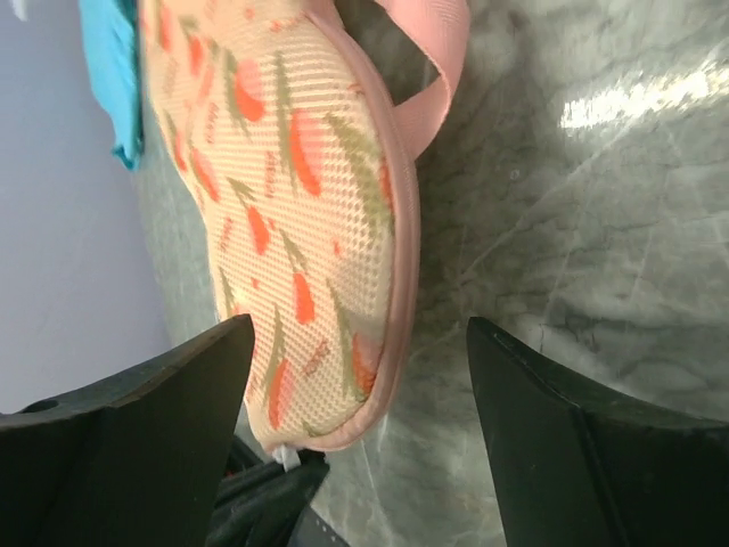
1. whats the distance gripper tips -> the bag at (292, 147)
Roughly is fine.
Estimated at 7 cm.
